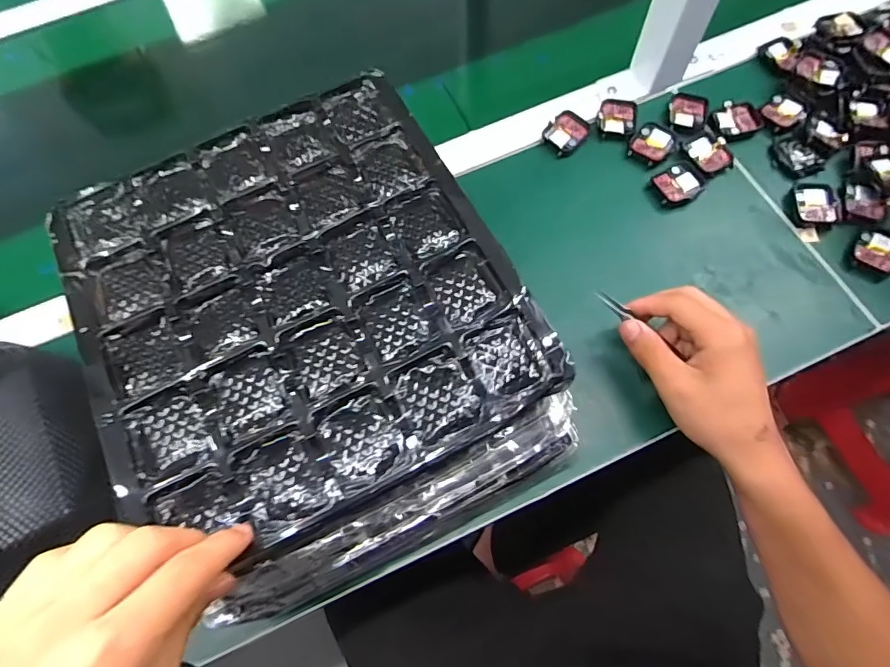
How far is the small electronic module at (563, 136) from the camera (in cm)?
48.4
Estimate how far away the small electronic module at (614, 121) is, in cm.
48.7
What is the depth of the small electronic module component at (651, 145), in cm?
47.3
